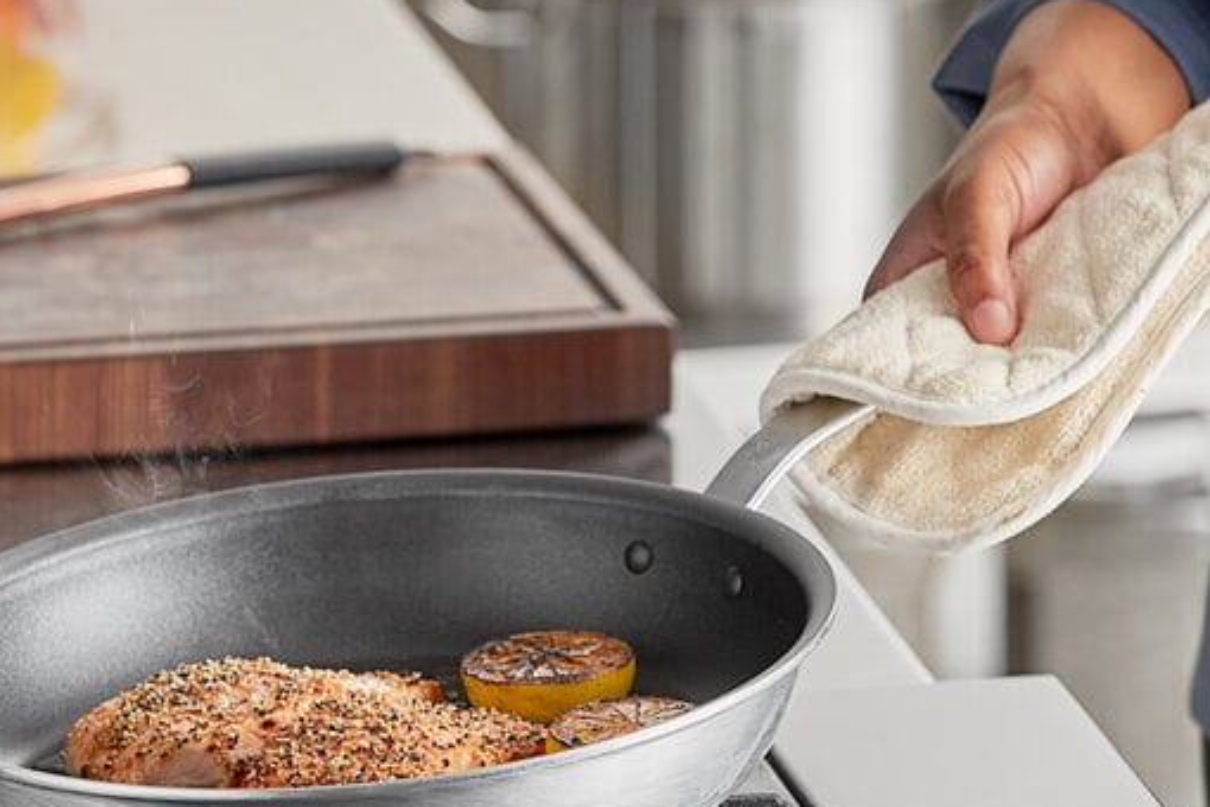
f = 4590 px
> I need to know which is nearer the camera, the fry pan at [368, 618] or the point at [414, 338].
fry pan at [368, 618]
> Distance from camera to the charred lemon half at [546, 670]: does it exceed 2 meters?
no
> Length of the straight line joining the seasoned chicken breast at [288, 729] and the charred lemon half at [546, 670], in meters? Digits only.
0.09
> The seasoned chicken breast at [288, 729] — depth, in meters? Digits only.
1.24
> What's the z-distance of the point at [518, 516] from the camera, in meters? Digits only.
1.35
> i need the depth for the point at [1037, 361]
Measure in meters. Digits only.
1.37
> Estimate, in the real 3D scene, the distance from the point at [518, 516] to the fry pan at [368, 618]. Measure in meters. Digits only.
0.06
